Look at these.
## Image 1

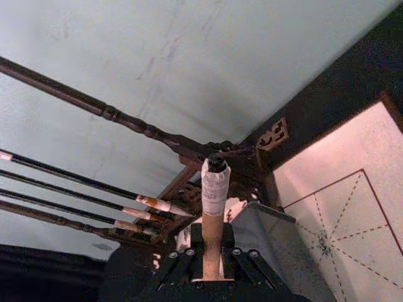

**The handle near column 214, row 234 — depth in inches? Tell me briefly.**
6.0 inches or so.

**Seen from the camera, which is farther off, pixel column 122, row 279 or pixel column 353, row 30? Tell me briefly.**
That's pixel column 122, row 279.

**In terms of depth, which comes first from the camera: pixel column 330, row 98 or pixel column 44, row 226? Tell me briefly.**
Pixel column 330, row 98.

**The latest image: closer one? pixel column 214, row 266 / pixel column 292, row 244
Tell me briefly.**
Pretty sure it's pixel column 214, row 266.

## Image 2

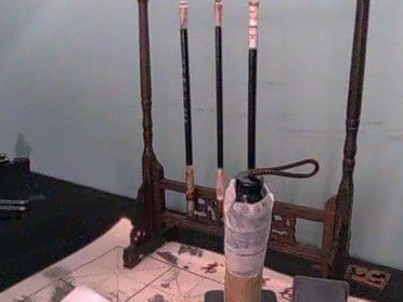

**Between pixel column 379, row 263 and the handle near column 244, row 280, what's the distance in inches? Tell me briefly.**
Best guess: 18.7 inches.

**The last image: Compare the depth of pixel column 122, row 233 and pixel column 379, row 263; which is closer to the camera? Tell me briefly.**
It's pixel column 379, row 263.

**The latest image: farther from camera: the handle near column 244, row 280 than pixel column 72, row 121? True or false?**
false

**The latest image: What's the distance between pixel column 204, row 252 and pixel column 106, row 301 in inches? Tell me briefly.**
My estimate is 6.0 inches.

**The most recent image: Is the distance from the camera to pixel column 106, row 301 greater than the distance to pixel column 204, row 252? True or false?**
false

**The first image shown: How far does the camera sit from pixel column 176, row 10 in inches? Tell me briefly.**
I'd estimate 10.2 inches.

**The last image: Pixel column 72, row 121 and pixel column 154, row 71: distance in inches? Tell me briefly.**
I get 9.6 inches.

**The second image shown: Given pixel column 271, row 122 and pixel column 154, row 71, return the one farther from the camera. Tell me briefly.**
pixel column 154, row 71

